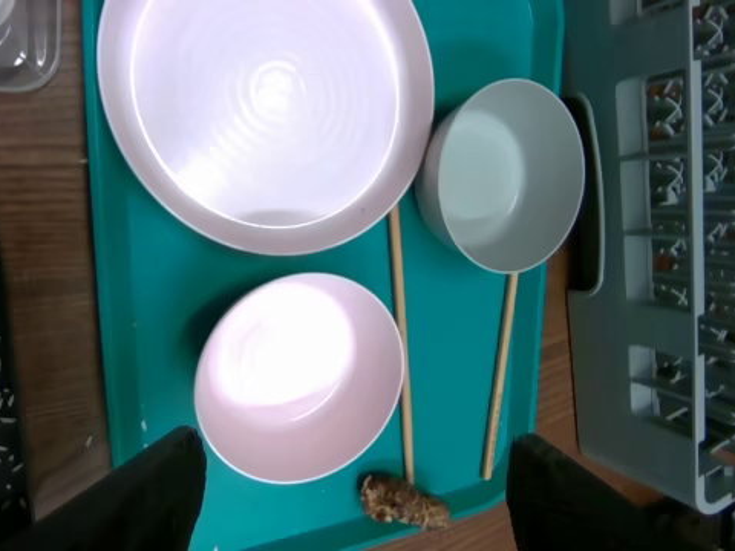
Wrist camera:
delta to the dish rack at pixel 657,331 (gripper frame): right by 212 mm / down by 116 mm / forward by 227 mm
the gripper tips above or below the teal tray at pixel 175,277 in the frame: below
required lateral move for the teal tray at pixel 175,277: left
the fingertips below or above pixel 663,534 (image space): above
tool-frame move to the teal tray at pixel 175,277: left by 102 mm / down by 51 mm / forward by 179 mm
